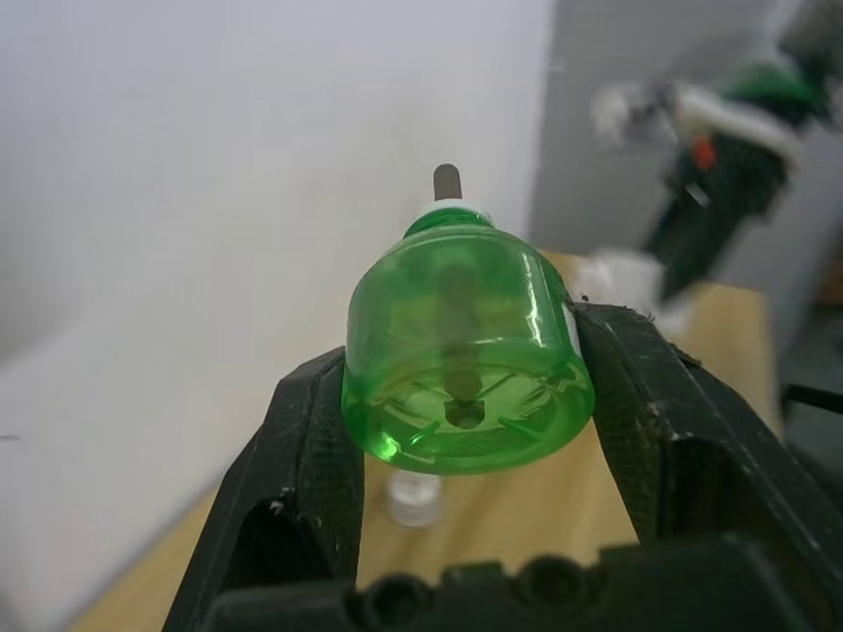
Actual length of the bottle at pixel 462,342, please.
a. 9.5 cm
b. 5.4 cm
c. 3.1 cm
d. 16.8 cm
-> b.
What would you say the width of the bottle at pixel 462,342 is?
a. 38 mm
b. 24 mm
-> a.
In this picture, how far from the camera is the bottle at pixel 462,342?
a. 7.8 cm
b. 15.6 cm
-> a.
